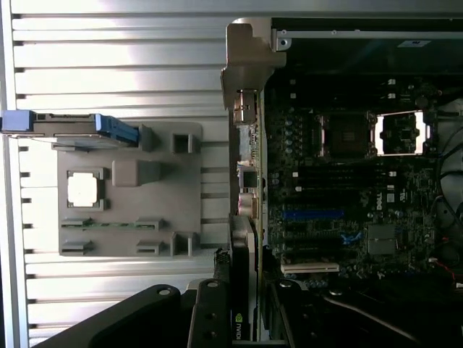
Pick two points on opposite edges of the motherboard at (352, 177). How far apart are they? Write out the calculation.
True size ~ 30.4 cm
Edges: (352, 77), (352, 277)
Apparent size = 277 - 77 = 200 px
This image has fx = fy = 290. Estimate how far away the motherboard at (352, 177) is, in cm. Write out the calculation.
Depth = focal length * true size / apparent size = 290 * 30.4 / 200 = 44.1 cm
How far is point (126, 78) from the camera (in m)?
0.437
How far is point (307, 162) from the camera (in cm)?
42.9
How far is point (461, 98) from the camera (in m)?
0.452
